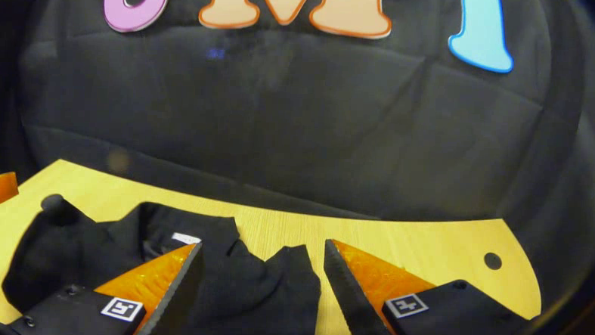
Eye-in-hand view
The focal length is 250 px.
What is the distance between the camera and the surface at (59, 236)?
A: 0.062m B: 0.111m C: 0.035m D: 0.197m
D
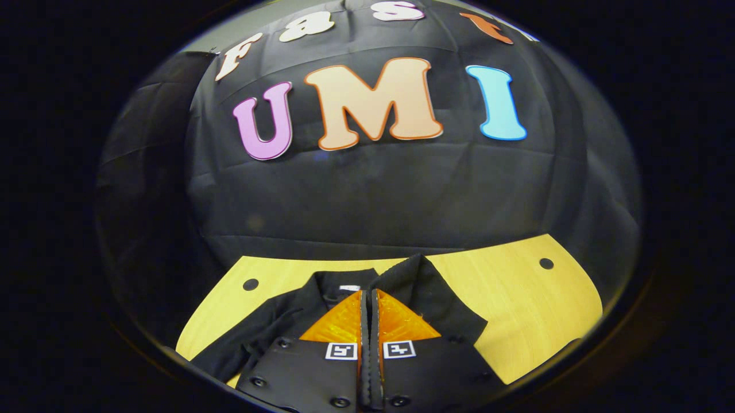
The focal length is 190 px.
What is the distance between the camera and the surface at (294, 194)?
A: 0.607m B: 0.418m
A
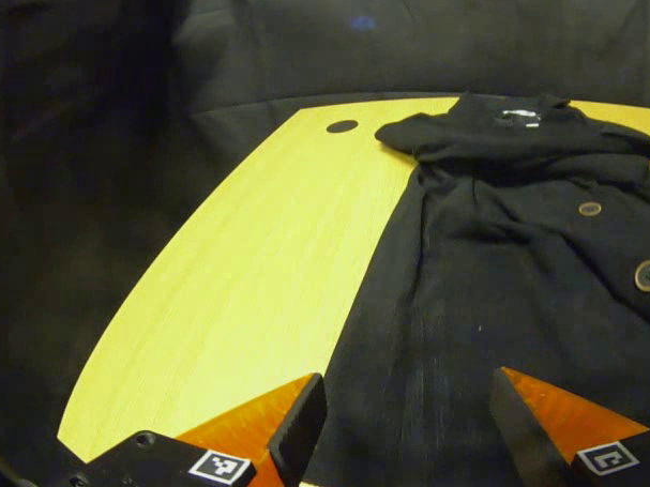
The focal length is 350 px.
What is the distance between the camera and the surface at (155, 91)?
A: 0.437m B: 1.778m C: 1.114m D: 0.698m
D
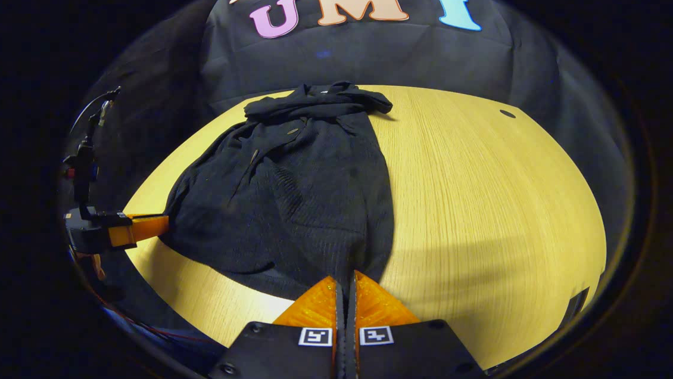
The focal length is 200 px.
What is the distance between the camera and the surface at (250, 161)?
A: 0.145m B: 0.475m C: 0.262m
C
